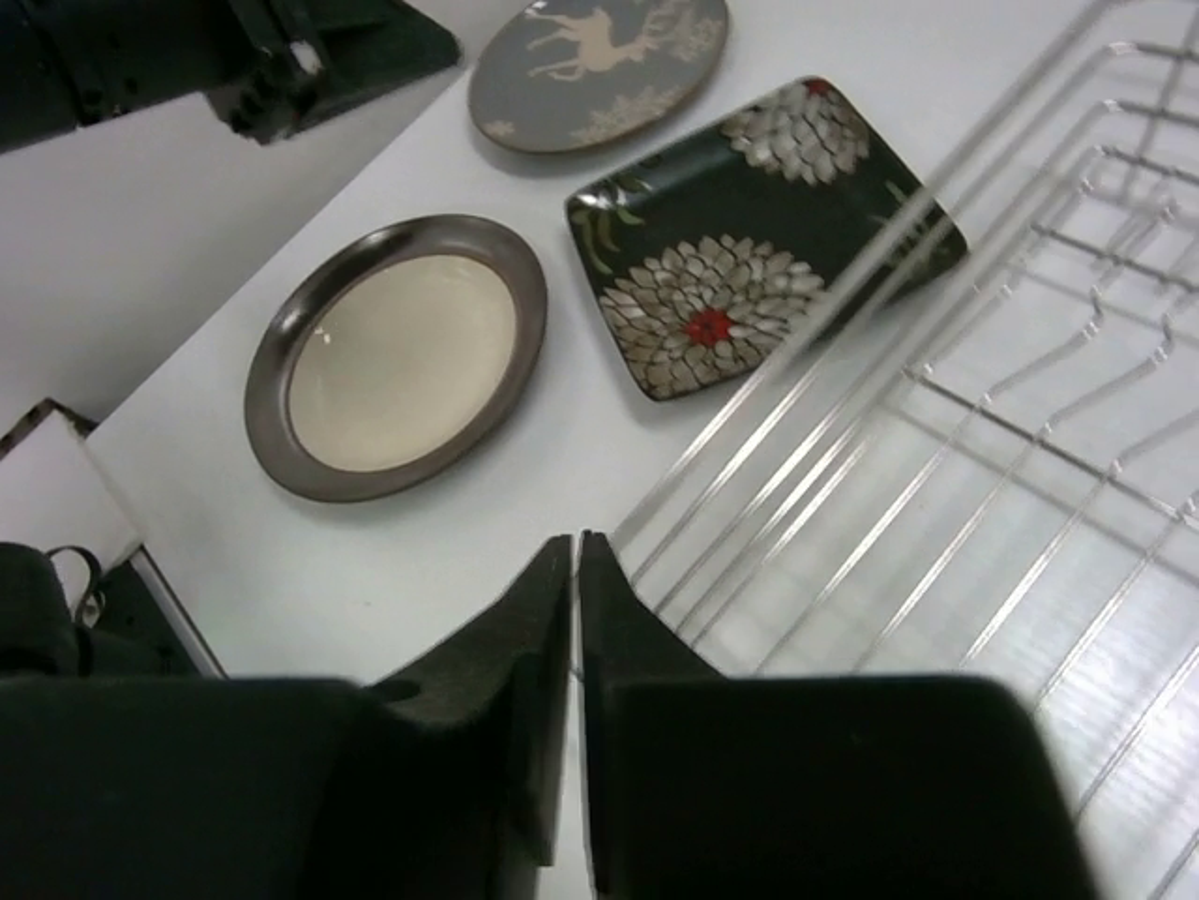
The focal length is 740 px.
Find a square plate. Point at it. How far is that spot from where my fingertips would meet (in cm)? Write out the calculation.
Where the fingertips would meet: at (577, 551), depth ~ 14.9 cm
Square plate: at (718, 239), depth ~ 46.4 cm
Forward = object depth - fingertip depth = 46.4 - 14.9 = 31.5 cm
Right of the fingertips ~ 7.7 cm
Down from the fingertips ~ -15.5 cm
Straight-line distance = sqrt(forward**2 + right**2 + down**2) = sqrt(31.5**2 + 7.7**2 + (-15.5)**2) = 35.9 cm
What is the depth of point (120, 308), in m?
0.606
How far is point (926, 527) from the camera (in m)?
0.350
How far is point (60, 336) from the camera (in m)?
0.588
